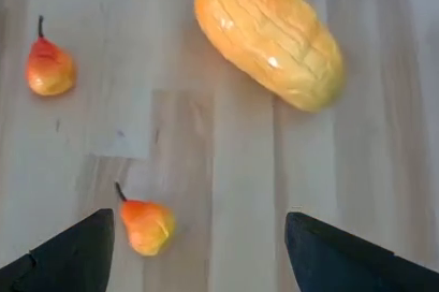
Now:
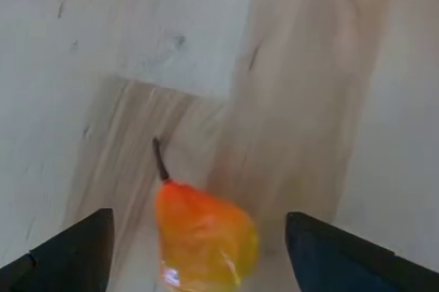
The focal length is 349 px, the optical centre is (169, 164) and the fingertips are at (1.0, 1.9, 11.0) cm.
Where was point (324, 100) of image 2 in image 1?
[194, 153]
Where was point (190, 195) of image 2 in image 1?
[139, 204]
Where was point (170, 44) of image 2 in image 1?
[116, 135]
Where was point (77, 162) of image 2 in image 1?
[76, 201]
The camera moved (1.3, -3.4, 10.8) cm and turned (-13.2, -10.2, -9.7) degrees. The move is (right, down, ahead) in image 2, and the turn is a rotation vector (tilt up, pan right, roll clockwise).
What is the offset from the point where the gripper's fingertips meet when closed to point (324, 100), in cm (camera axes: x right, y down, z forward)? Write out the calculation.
Match in image 1: (194, 153)
Lens distortion: small
With the camera's turn undone = (194, 153) rotated by (13.2, 10.2, 9.7) degrees = (269, 79)
Parallax in x = 269 − 324 = -55 px
Pixels from centre = 269 − 169 = 100 px
Depth = (focal length × move right − pixels from centre × move ahead) / parallax = (349 × 1.3 − 100 × 10.8) / (-55) = (453.7 − 1080) / (-55) = -626.3 / (-55) = 11.4 cm
Right of the camera = (x − centre x) × depth / focal length = (324 − 169) × 11.4 / 349 = 5.1 cm
Down from the camera = (y − centre y) × depth / focal length = (100 − 164) × 11.4 / 349 = -2.1 cm
From the fingertips = (right, down, depth) − fingertips = (5.1, -2.1, 11.4) − (1.0, 1.9, 11.0) = (4.1, -4.0, 0.4) cm
Between the fingers? no
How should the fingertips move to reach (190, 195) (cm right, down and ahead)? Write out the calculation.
Match in image 1: (139, 204)
Lens distortion: small
With the camera's turn undone = (139, 204) rotated by (13.2, 10.2, 9.7) degrees = (202, 123)
Parallax in y = 123 − 195 = -72 px
Pixels from centre = 123 − 164 = -41 px
Depth = (focal length × move down − pixels from centre × move ahead) / parallax = (349 × (-3.4) − (-41) × 10.8) / (-72) = (-1186.6 − (-442.8)) / (-72) = -743.8 / (-72) = 10.3 cm
Right of the camera = (x − centre x) × depth / focal length = (190 − 169) × 10.3 / 349 = 0.6 cm
Down from the camera = (y − centre y) × depth / focal length = (195 − 164) × 10.3 / 349 = 0.9 cm
From the fingertips = (right, down, depth) − fingertips = (0.6, 0.9, 10.3) − (1.0, 1.9, 11.0) = (-0.4, -1.0, -0.7) cm
Between the fingers? maybe
